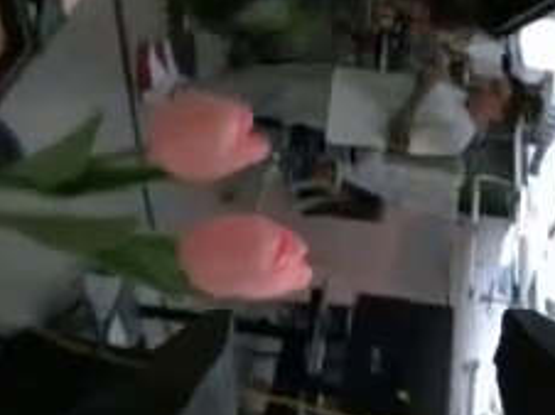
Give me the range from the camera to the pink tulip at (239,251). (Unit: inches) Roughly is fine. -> 13 in.
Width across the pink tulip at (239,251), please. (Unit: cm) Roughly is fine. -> 3 cm.
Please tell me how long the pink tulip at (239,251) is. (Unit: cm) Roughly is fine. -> 5 cm.
